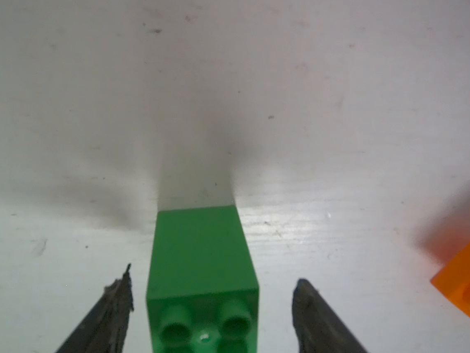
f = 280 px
Seen from the hand camera, aiming at the green brick seen at 198,253 calls for a shift up.
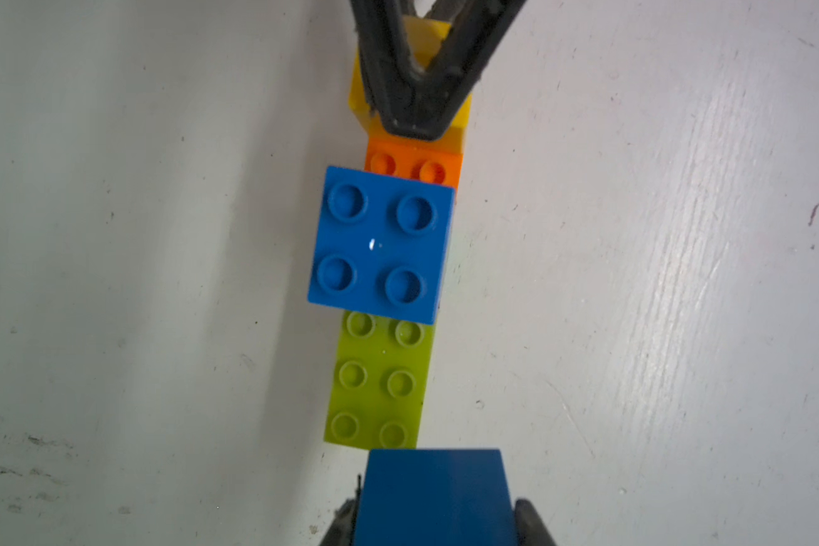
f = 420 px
Seen from the hand camera, aiming at the blue square seen at 382,244 calls for a shift up.
